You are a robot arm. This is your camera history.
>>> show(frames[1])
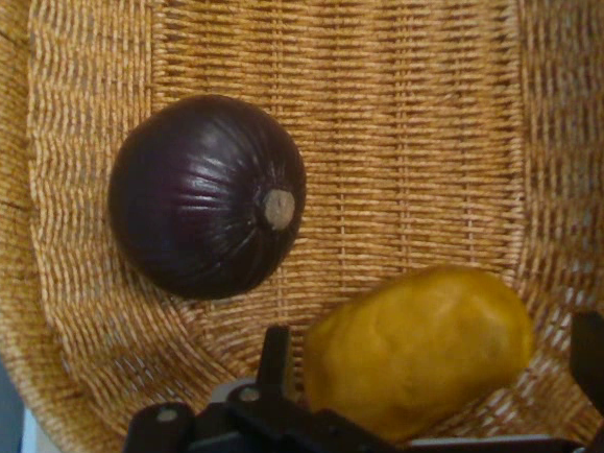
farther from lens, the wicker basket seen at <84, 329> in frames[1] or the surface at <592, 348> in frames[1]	the wicker basket seen at <84, 329> in frames[1]
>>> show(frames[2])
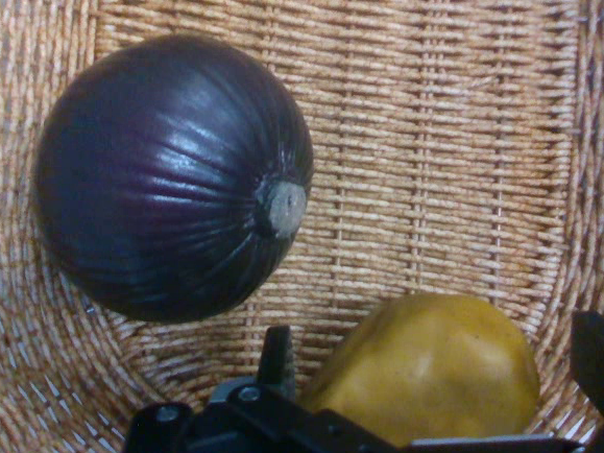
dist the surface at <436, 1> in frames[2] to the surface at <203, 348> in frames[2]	6 inches
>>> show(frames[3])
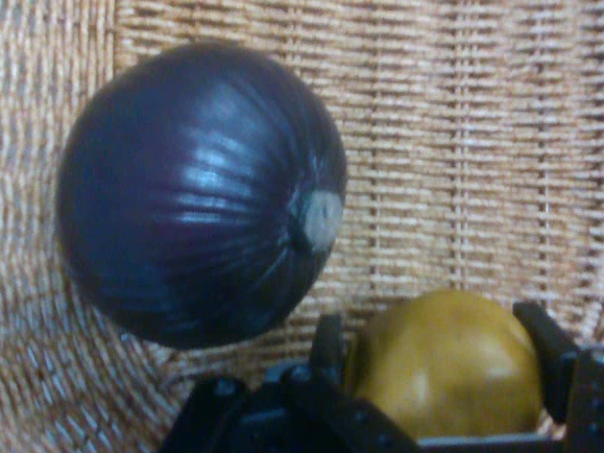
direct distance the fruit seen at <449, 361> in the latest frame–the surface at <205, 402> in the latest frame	2 inches
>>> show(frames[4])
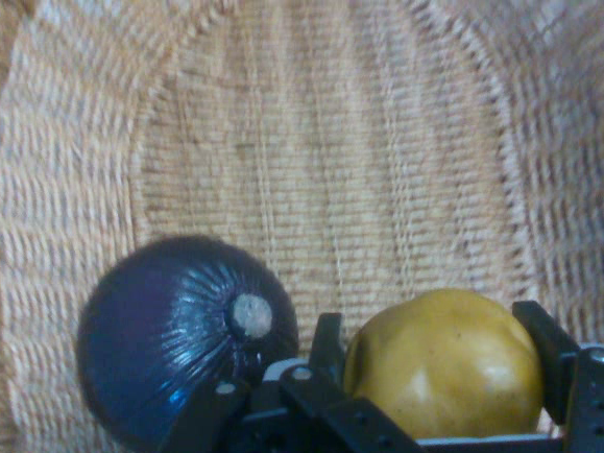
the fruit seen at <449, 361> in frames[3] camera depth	6 inches
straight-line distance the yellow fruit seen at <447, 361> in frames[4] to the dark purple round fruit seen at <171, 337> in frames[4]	4 inches
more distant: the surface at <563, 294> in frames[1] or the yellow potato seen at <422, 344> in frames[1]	the surface at <563, 294> in frames[1]
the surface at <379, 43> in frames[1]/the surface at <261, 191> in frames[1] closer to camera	the surface at <261, 191> in frames[1]
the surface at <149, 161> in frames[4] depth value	11 inches
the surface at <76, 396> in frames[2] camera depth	8 inches
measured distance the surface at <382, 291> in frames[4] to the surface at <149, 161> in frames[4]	5 inches
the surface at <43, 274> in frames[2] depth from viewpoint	8 inches
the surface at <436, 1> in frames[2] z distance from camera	9 inches
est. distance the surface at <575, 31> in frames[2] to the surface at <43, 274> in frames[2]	8 inches
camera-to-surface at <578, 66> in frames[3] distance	9 inches
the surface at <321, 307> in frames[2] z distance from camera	9 inches
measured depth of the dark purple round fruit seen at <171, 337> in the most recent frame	8 inches
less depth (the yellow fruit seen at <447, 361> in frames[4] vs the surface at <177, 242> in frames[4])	the yellow fruit seen at <447, 361> in frames[4]
